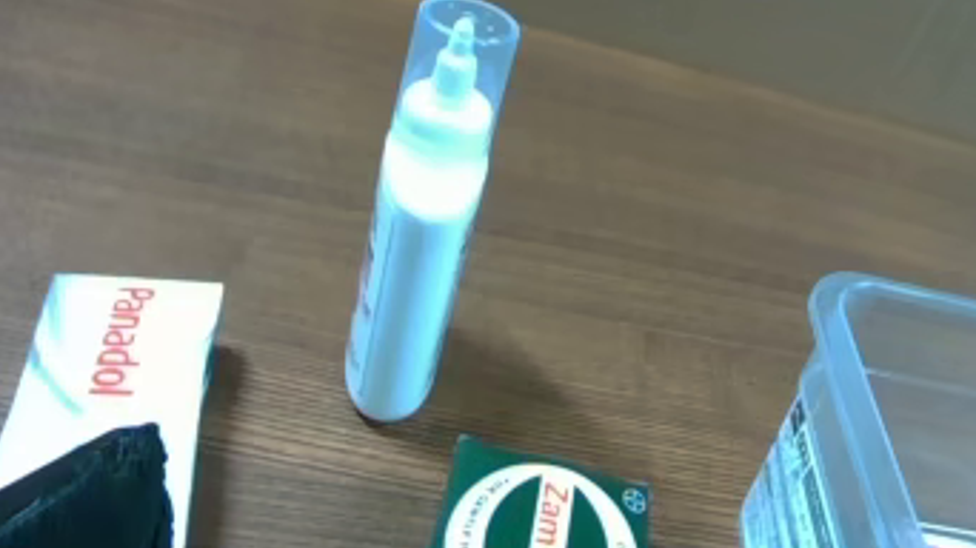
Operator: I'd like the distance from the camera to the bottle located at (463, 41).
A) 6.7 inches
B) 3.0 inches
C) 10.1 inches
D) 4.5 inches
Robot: C
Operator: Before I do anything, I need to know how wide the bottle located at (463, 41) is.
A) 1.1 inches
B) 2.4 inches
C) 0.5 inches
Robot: A
